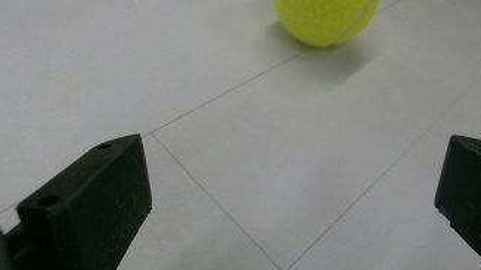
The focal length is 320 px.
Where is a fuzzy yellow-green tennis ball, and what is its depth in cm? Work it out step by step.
Location: (323, 22)
Edge pixels: (282, 23), (366, 23)
Size in the image = 366 − 282 = 84 px
True size ≈ 5.0 cm
Depth = focal length × true size / size in the image = 320 × 5.0 / 84 = 19.0 cm
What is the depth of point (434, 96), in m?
0.204
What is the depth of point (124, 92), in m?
0.170
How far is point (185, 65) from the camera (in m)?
0.187
